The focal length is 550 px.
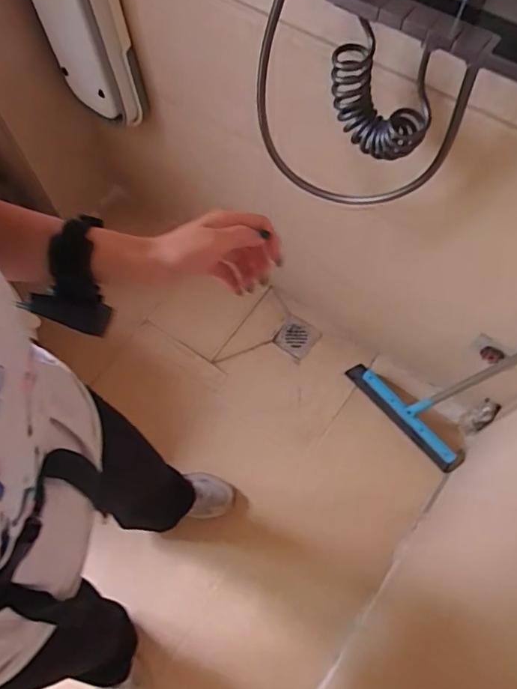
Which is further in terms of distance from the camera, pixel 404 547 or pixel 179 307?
pixel 179 307

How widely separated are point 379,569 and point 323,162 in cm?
91.5

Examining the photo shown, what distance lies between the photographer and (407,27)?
566 mm

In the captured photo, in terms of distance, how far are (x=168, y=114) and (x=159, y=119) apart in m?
0.028

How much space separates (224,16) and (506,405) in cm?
101.5

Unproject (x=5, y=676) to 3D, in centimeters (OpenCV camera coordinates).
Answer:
(-23.2, 30.4, 48.9)

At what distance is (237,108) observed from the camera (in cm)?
102.3

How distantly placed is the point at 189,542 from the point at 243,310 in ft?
2.045

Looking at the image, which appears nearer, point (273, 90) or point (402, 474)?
point (273, 90)

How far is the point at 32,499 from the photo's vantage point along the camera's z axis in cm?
39.0

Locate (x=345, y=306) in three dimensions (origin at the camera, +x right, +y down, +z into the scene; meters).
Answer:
(0.217, -0.097, 1.402)

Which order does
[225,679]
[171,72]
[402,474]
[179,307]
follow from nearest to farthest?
[171,72] → [225,679] → [402,474] → [179,307]

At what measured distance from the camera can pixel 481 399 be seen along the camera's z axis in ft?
4.517

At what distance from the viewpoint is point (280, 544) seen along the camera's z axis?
4.328 ft

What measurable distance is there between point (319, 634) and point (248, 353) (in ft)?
2.270

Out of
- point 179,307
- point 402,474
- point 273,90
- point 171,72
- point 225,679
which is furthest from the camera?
point 179,307

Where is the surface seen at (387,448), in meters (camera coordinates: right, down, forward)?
(0.313, 0.255, 1.378)

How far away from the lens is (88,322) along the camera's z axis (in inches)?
18.53

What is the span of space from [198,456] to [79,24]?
97.8cm

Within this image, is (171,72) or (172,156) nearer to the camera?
(171,72)

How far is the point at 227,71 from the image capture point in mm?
956

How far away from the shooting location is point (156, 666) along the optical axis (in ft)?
3.880

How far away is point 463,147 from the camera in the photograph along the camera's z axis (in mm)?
786
